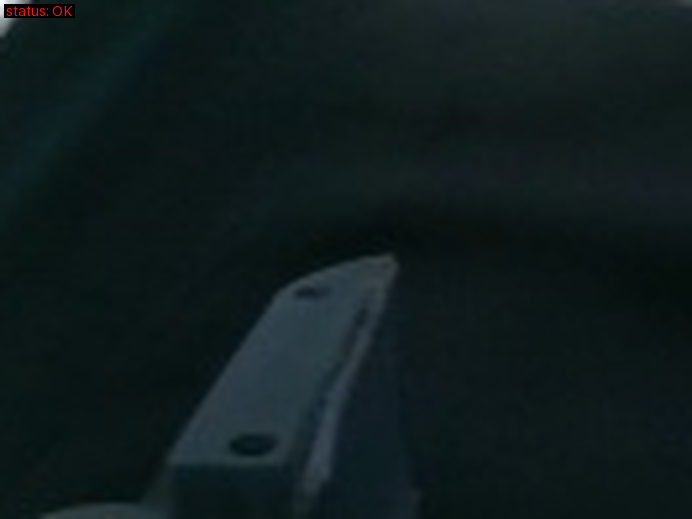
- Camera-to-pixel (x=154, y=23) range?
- 26.4 cm
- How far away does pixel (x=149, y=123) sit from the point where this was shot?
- 24.9 cm
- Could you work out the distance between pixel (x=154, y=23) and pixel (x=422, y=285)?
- 8.9 cm
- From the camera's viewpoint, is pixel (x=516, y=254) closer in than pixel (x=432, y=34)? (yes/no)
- yes
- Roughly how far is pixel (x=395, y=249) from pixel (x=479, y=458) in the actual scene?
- 4.9 cm
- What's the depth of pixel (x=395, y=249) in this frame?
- 23.1 cm
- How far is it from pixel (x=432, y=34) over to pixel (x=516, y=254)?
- 6.7 cm
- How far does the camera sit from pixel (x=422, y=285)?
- 22.6 cm
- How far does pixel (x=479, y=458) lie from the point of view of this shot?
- 20.3 cm
